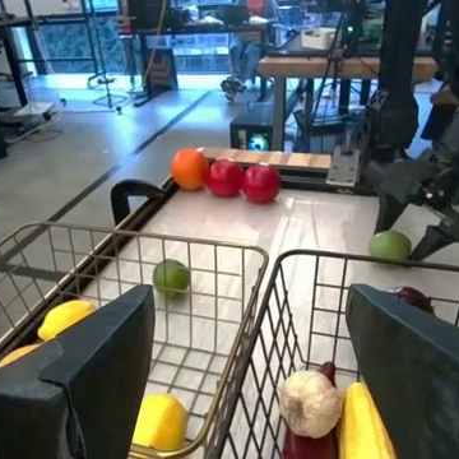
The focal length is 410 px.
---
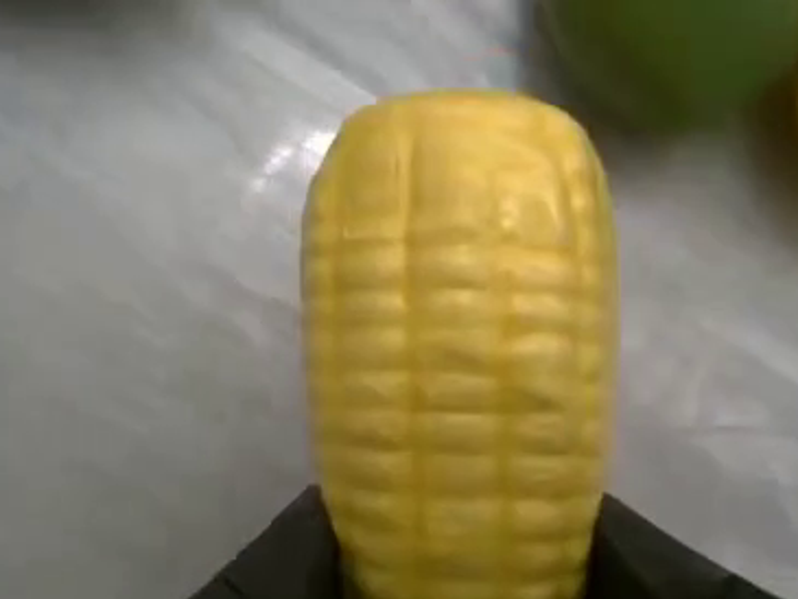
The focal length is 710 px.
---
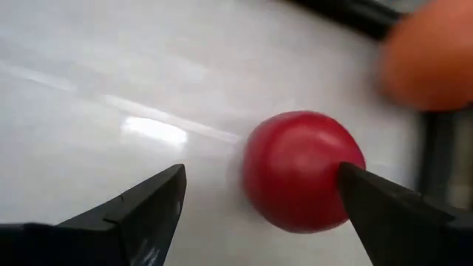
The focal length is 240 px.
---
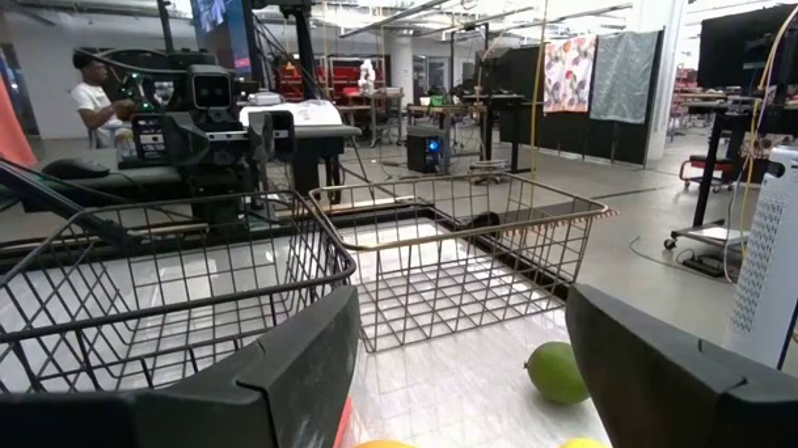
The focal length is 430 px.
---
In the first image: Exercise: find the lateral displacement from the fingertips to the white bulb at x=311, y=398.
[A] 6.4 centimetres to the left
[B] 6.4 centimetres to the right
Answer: B
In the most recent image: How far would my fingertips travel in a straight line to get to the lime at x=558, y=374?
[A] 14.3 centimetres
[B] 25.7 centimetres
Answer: B
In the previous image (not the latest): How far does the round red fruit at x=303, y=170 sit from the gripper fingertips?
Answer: 1.9 centimetres.
